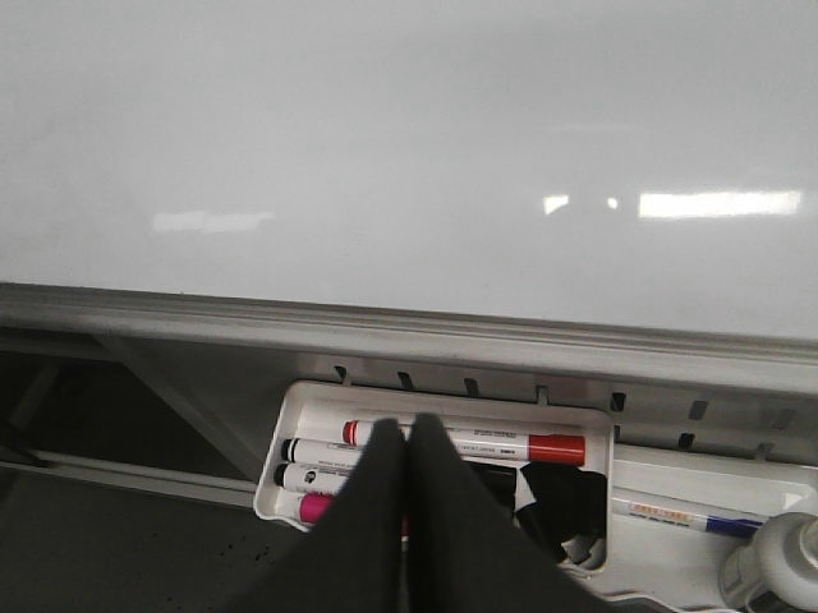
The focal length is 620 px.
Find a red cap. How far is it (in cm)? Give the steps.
Position in the image: (555, 447)
Edge pixels: (528, 447), (584, 451)
Size in the image = sqrt((584 - 528)^2 + (451 - 447)^2) = 56 px
Physical size: about 3.0 cm
Distance from the camera = focal length * physical size / size in the image = 620 * 3.0 / 56 = 33.2 cm
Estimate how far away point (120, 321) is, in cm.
27.1
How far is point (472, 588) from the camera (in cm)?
6.4
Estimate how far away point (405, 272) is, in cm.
23.4
